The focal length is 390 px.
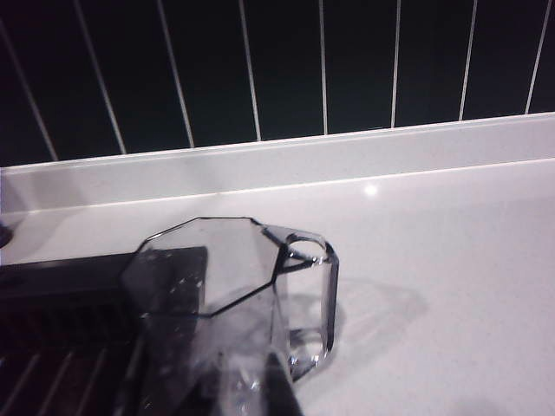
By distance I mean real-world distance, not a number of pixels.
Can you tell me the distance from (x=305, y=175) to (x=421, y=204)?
0.437ft

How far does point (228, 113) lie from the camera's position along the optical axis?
17.22 inches

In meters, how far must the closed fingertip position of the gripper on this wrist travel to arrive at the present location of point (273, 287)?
0.079

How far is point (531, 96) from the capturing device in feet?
1.470

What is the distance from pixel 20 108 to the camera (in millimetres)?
420

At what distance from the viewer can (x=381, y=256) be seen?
34.6 centimetres

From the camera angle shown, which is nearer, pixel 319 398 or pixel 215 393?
pixel 215 393

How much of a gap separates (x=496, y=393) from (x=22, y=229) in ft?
1.532

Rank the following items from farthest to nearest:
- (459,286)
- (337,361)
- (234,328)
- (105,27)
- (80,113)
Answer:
(80,113) > (105,27) > (459,286) > (337,361) > (234,328)

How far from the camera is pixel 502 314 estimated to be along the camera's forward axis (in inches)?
11.00

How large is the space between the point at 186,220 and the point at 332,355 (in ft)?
0.756

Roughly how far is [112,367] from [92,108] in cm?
26.4

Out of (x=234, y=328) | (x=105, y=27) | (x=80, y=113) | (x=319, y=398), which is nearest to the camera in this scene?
(x=234, y=328)

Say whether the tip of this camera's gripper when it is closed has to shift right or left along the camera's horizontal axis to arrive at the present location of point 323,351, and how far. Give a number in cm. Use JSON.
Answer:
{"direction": "right", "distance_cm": 3.7}

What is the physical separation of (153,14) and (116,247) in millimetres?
231

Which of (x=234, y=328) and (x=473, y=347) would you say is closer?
(x=234, y=328)

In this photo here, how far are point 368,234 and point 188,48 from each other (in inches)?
10.19

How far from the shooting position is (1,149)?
44.1 cm

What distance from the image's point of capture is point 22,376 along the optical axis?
345mm

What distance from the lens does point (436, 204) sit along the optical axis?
0.412m

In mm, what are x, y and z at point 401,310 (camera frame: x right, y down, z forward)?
(87, 76, 290)

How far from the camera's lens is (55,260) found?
1.219 ft

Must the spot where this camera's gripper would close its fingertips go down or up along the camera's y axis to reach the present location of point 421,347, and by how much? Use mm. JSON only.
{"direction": "down", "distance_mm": 55}

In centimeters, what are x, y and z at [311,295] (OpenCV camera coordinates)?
(2.3, 7.0, 31.1)

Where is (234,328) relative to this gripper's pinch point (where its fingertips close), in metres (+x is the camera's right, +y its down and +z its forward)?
(-0.011, 0.014, 0.072)

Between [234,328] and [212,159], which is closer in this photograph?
[234,328]

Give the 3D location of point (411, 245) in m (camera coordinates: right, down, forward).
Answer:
(0.116, 0.035, 0.356)
